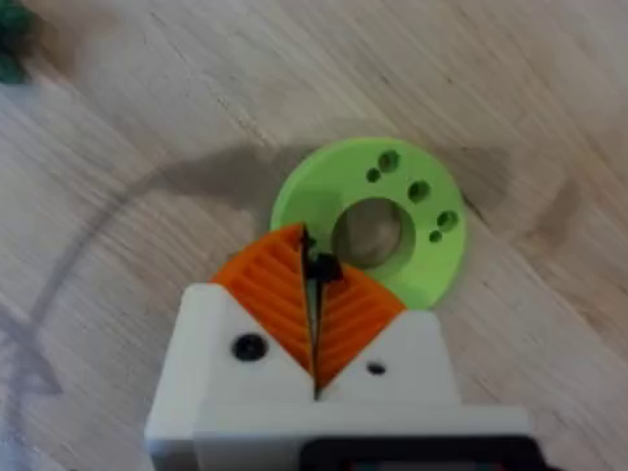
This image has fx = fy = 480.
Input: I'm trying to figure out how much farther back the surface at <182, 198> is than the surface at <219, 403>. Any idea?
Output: 10.1 cm.
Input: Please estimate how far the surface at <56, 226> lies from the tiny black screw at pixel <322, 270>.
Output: 12.8 cm.
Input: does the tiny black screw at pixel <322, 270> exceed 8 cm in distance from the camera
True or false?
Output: True.
